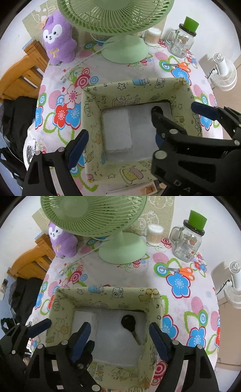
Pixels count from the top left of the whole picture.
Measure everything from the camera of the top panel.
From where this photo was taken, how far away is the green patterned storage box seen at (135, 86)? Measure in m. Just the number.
0.143

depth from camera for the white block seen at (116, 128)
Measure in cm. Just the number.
17.6

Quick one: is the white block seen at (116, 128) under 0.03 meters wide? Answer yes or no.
no

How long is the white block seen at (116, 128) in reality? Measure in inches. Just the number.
3.4

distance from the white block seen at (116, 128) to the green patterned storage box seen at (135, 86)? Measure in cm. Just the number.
8.8

